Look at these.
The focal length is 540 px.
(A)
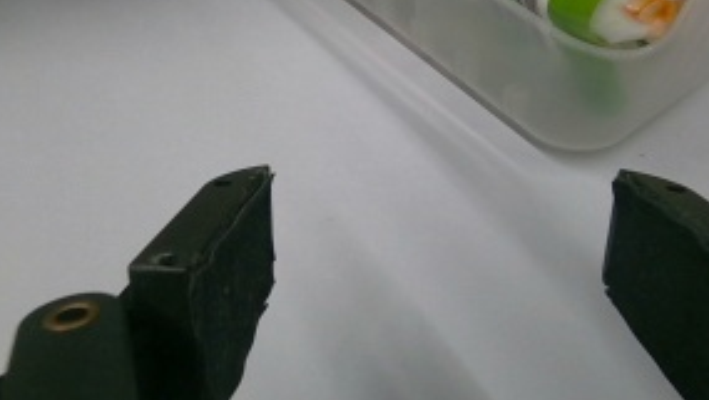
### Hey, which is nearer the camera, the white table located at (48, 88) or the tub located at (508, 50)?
the tub

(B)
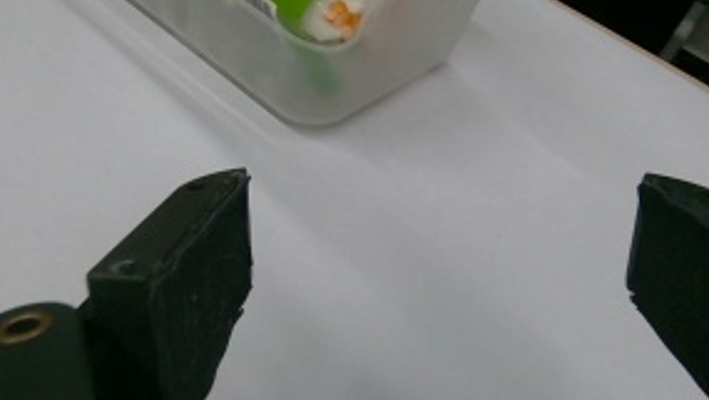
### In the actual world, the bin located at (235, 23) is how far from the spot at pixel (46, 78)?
approx. 0.088 m

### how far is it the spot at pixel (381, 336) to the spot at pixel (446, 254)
approx. 0.047 m

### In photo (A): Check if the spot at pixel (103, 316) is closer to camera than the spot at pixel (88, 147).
yes

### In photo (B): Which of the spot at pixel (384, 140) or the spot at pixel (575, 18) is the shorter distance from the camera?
the spot at pixel (384, 140)

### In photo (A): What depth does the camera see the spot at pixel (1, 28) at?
approx. 0.246 m

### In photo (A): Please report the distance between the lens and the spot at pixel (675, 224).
approx. 0.077 m

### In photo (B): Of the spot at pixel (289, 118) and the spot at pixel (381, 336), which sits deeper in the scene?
the spot at pixel (289, 118)

